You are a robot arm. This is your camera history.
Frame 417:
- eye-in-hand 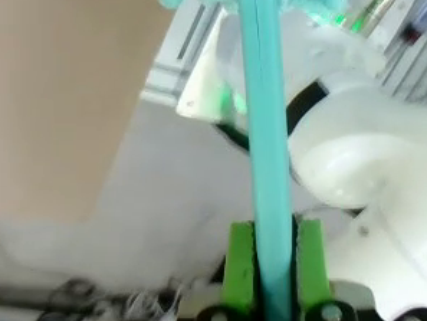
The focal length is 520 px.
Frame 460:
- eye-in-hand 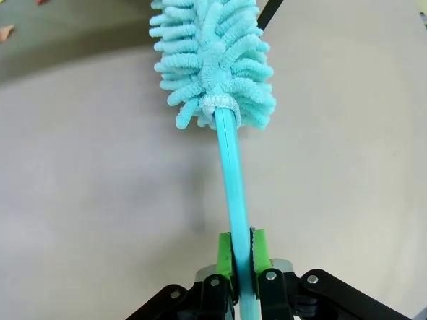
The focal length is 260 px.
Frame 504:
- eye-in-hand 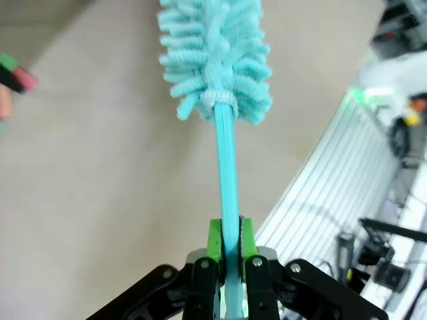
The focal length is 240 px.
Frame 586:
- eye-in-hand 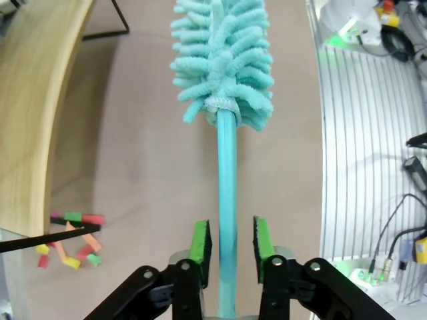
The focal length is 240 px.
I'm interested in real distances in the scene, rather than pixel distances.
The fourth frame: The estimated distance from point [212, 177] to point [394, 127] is 57.4 cm.
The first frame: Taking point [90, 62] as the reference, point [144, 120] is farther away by 109.7 cm.
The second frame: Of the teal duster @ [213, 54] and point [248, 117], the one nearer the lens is the teal duster @ [213, 54].
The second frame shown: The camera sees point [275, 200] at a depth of 23.6 cm.
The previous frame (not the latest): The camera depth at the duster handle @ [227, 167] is 12.8 cm.
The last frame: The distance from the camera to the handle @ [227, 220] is 13.1 cm.
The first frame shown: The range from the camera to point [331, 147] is 39.9 cm.
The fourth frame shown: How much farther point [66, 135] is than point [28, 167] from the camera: 17.4 cm.
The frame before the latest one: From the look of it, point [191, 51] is 12.2 cm from the camera.
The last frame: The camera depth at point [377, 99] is 58.8 cm.
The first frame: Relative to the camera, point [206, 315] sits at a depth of 11.0 cm.
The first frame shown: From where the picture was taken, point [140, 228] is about 177.5 cm away.
